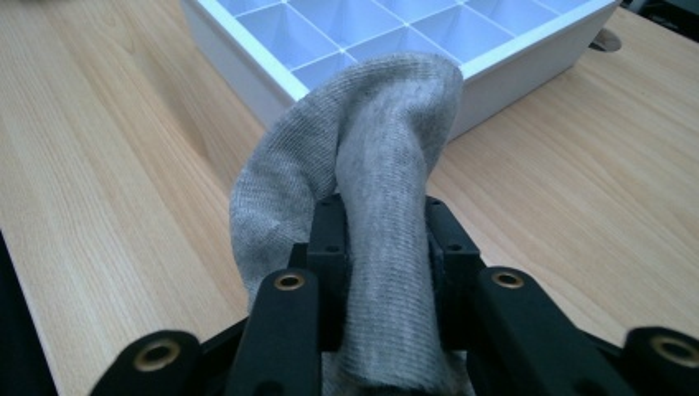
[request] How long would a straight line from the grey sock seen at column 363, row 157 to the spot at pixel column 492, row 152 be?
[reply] 20.8 centimeters
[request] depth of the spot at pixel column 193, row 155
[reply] 24.9 centimeters
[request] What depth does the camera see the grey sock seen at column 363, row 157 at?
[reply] 9.0 centimeters
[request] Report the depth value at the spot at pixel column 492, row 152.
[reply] 26.9 centimeters
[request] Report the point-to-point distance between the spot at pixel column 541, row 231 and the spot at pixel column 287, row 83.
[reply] 18.4 centimeters
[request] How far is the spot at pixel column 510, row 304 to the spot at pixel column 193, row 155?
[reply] 23.6 centimeters
